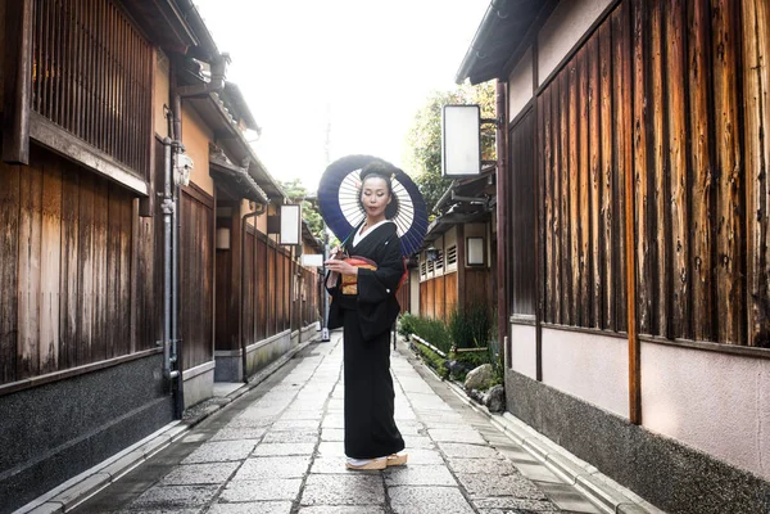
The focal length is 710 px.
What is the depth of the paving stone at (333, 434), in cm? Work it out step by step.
Endpoints: (321, 434), (344, 435)
True size ≈ 25.1 cm
Size in pixels = sqrt((344 - 321)^2 + (435 - 434)^2) = 23 px
Distance from the camera = focal length * true size / size in pixels = 710 * 25.1 / 23 = 774.8 cm
